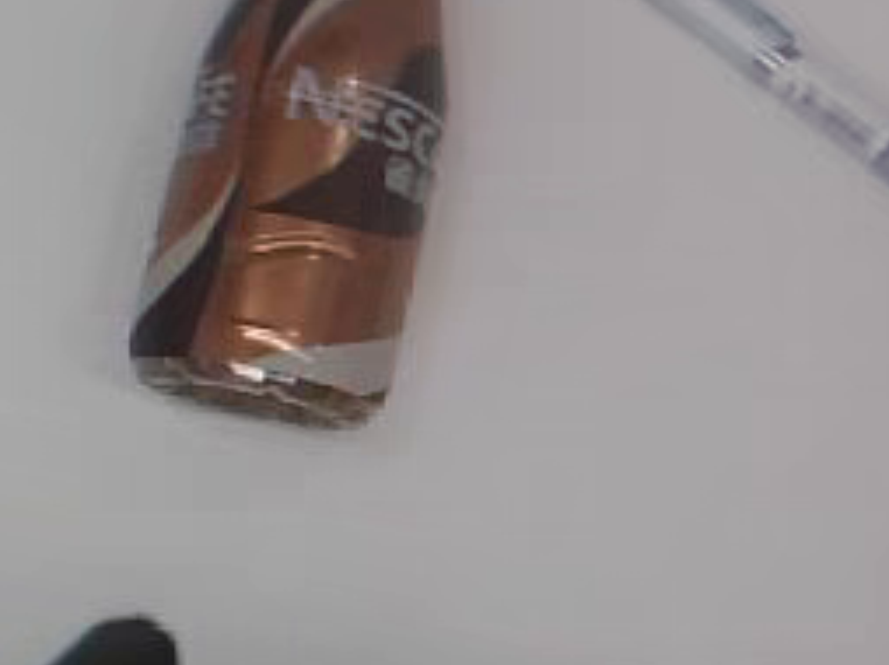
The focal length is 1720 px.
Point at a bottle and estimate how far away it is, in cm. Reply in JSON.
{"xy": [285, 257], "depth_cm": 35.7}
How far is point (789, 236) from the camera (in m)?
0.435
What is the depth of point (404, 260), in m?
0.375
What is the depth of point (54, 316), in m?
0.405
